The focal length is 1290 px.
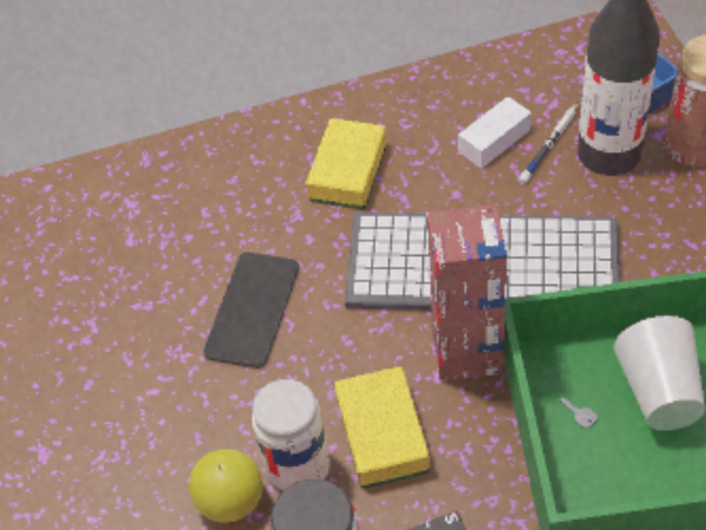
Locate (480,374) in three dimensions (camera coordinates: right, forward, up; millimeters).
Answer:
(135, 1361, -116)

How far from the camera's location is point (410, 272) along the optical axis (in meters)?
1.435

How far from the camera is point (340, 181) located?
1501 millimetres

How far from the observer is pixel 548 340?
1.383 m

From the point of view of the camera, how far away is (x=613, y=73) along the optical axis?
4.579 ft

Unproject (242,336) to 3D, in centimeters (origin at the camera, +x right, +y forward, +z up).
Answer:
(-12.0, 141.0, -7.8)

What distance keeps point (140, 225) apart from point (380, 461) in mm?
446

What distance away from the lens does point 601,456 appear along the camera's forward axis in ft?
4.237

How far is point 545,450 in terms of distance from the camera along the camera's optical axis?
1301 mm

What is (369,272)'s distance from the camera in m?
1.440

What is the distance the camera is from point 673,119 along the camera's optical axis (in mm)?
1488

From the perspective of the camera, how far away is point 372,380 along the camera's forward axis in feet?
4.360

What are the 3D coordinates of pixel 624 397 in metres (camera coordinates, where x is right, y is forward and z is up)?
(0.283, 1.332, -0.138)
